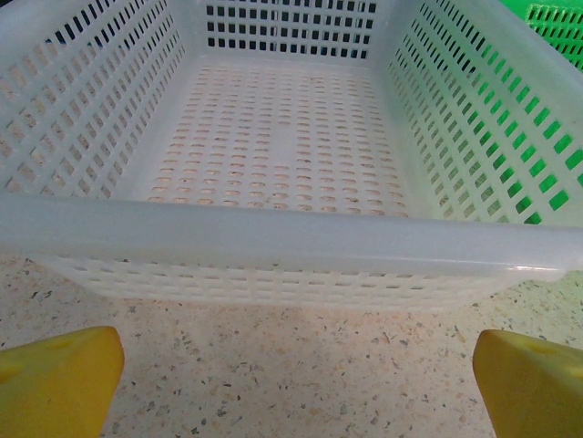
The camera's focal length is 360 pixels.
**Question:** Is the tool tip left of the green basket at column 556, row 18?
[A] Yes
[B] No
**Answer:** [A]

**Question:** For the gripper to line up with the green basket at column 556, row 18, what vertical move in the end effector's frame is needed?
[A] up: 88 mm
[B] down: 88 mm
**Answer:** [A]

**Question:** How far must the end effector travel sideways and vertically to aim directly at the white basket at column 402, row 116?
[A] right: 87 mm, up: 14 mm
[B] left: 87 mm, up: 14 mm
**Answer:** [A]

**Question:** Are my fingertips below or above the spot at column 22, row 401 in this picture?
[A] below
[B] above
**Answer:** [B]

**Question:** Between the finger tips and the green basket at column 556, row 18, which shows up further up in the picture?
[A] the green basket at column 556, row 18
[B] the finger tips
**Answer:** [A]

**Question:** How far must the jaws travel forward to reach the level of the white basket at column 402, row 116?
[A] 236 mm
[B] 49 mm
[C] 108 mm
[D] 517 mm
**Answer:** [A]

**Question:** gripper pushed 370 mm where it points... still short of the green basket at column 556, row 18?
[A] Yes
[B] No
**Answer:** [B]

